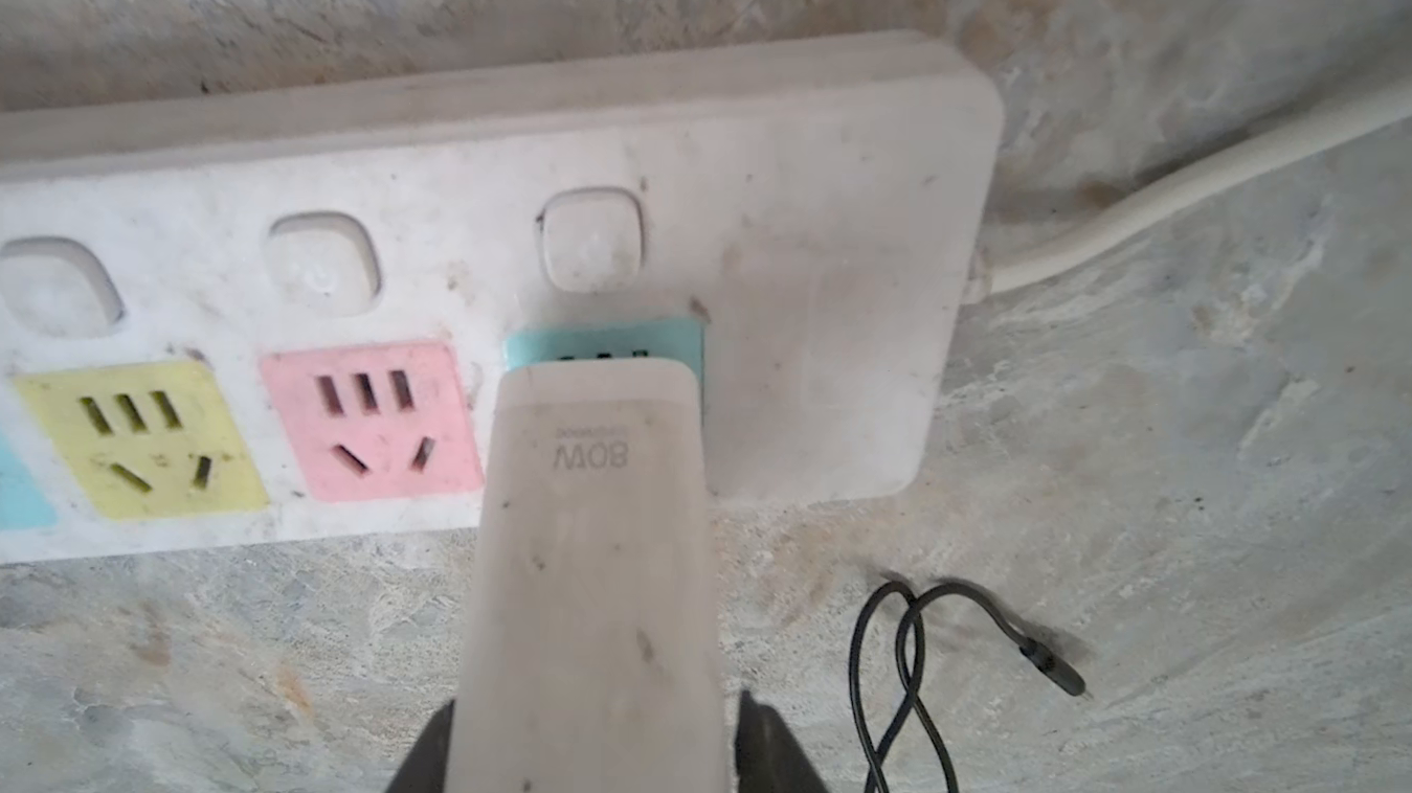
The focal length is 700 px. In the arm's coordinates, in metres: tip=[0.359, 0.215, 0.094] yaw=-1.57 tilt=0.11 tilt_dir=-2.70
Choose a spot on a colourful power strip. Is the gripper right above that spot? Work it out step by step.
Colourful power strip: at (833, 324)
Where the gripper would land: (599, 371)
Error right in the image ≈ 0.039 m
Error up in the image ≈ 0.032 m
Image right, in the arm's axes = (cos(yaw), sin(yaw)) = (cos(-1.57), sin(-1.57)) = (0.001, -1.000)
Image up, in the arm's axes = (-sin(yaw), cos(yaw)) = (1.000, 0.001)
Move = error right × image right + error up × image up = 0.039 × (0.001, -1.000) + 0.032 × (1.000, 0.001) = (0.032, -0.039) m
Goal = tip + move = (0.359, 0.215) + (0.032, -0.039) = (0.391, 0.176) m
Distance to move = √(0.032² + (-0.039)²) = 0.050 m
Lined up (within 0.02 m)? 0.050 ≥ 0.02, so no
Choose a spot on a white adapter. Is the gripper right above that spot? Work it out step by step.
White adapter: at (595, 563)
Where the gripper would land: (599, 371)
Error right in the image ≈ -0.002 m
Error up in the image ≈ 0.027 m (as if seen from straight overhead; perspective puts the point's pixel below the landing spot)
Image right, in the arm's axes = (cos(yaw), sin(yaw)) = (cos(-1.57), sin(-1.57)) = (0.001, -1.000)
Image up, in the arm's axes = (-sin(yaw), cos(yaw)) = (1.000, 0.001)
Move = error right × image right + error up × image up = -0.002 × (0.001, -1.000) + 0.027 × (1.000, 0.001) = (0.027, 0.002) m
Goal = tip + move = (0.359, 0.215) + (0.027, 0.002) = (0.386, 0.217) m
Distance to move = √(0.027² + 0.002²) = 0.027 m
Lined up (within 0.02 m)? 0.027 ≥ 0.02, so no
